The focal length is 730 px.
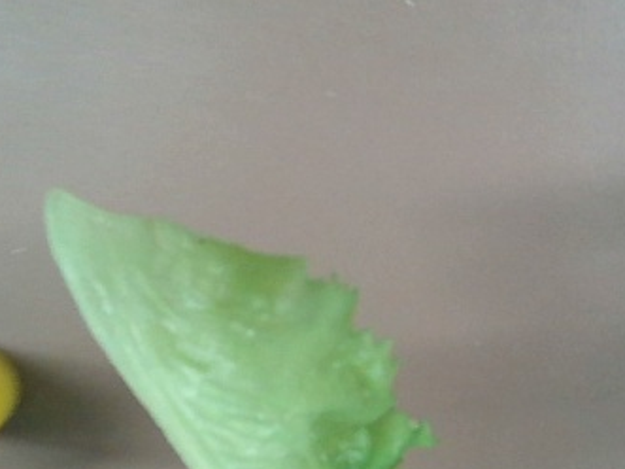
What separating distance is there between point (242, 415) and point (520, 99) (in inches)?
10.06

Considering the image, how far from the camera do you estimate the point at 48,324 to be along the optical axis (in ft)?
1.204

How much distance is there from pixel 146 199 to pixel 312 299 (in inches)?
8.79

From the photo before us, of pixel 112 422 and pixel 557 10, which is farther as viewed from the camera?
pixel 112 422

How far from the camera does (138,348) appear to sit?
5.45 inches

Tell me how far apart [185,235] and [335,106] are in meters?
0.208

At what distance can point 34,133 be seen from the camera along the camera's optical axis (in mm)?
350

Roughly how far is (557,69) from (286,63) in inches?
5.05

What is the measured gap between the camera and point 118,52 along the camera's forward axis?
34.2cm

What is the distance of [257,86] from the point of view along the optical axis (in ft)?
1.129

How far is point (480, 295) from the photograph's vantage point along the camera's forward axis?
1.183ft

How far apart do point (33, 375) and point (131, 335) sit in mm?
261

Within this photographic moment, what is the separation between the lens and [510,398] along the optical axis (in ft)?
1.215

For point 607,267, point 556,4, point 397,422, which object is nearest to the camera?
point 397,422

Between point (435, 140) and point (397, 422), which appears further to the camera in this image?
point (435, 140)

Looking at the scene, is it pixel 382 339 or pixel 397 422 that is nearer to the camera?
pixel 397 422

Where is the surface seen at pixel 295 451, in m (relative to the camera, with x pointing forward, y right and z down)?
(0.135, -0.003, 0.040)

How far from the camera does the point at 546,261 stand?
357 millimetres

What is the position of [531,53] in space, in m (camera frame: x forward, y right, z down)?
(0.340, 0.104, -0.085)

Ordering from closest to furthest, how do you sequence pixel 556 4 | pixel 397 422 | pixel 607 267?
pixel 397 422, pixel 556 4, pixel 607 267

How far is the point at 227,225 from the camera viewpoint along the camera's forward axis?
1.169 feet

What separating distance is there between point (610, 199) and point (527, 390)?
0.106 m

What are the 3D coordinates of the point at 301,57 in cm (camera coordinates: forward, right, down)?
(34.2, -0.5, -8.1)
